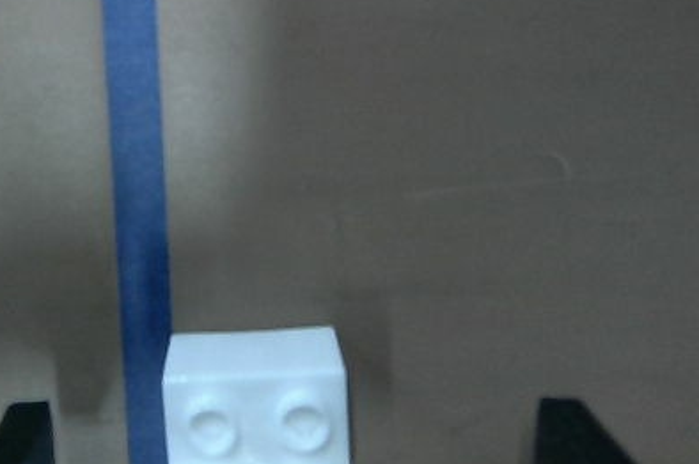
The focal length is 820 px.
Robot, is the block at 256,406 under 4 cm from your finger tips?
Yes.
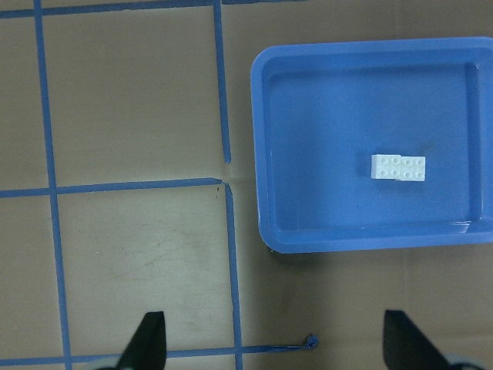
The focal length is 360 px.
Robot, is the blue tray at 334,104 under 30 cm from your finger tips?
No.
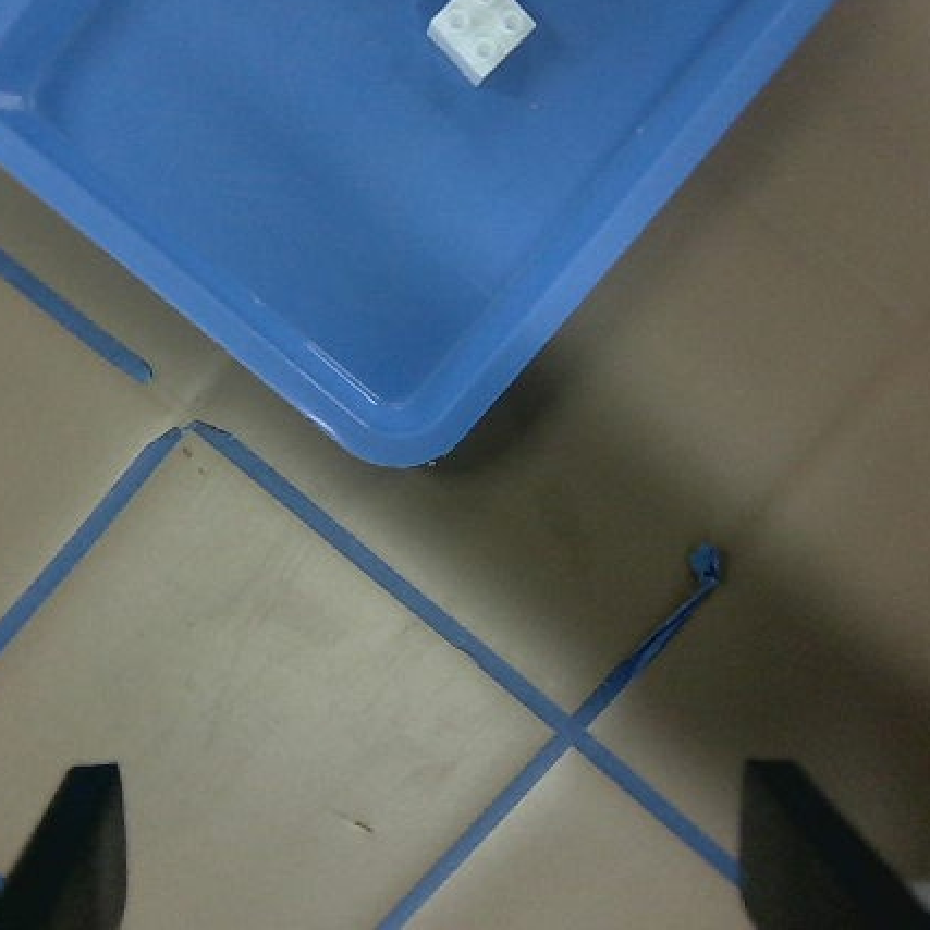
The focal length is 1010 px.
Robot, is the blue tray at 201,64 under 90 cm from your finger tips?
Yes.
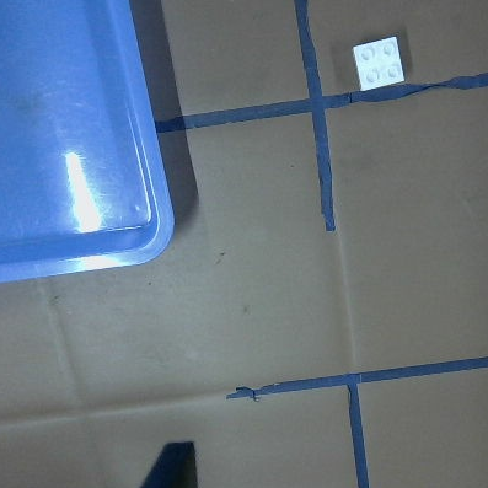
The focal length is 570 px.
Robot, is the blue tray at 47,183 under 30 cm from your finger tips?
No.
